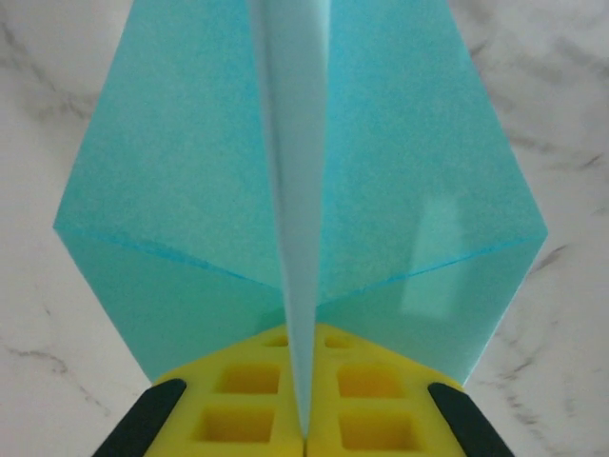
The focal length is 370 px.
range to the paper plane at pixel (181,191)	9 cm
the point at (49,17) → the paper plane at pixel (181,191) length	7 cm
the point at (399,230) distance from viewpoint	10 cm
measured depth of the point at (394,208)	10 cm
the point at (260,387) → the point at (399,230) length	5 cm
